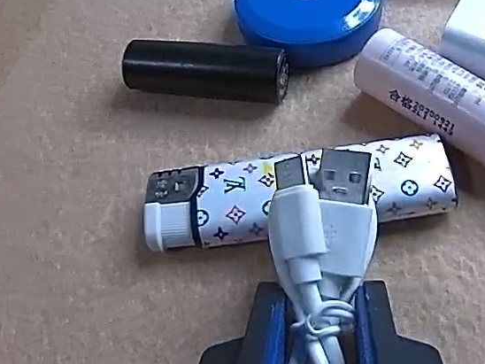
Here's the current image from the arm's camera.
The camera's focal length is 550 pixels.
Where would you grab the black cylinder at pixel (x=162, y=67), its left or right side, to pull it out toward the nearest side edge of the image? left
Which side should I shove the black cylinder at pixel (x=162, y=67) from, left or right, so it slides out of the frame across the closer side edge? right
